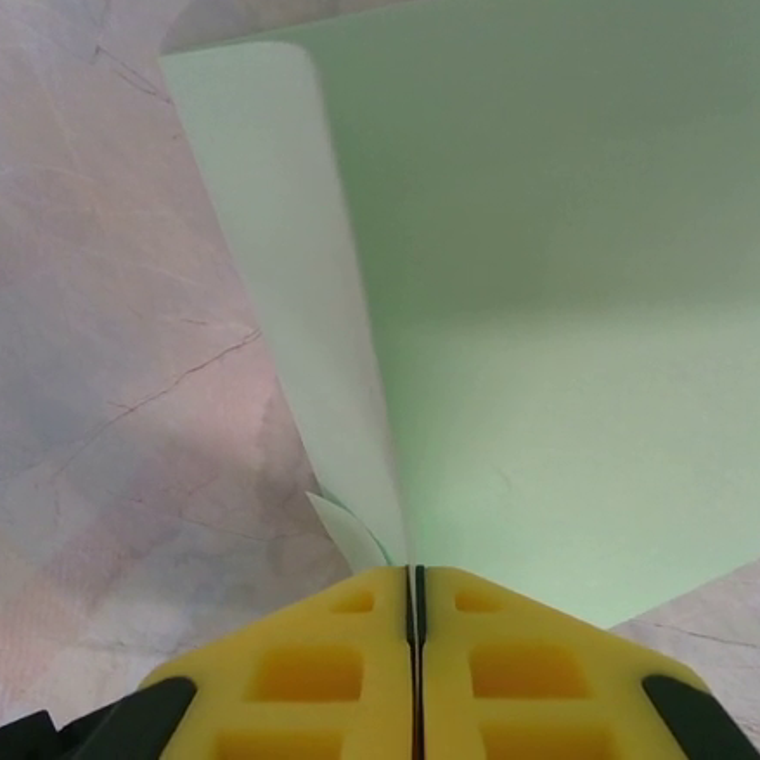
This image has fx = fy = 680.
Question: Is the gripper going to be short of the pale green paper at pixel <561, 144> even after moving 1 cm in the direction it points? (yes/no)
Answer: Yes.

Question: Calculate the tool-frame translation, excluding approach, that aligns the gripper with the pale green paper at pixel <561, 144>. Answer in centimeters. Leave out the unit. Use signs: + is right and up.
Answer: [2, 6]

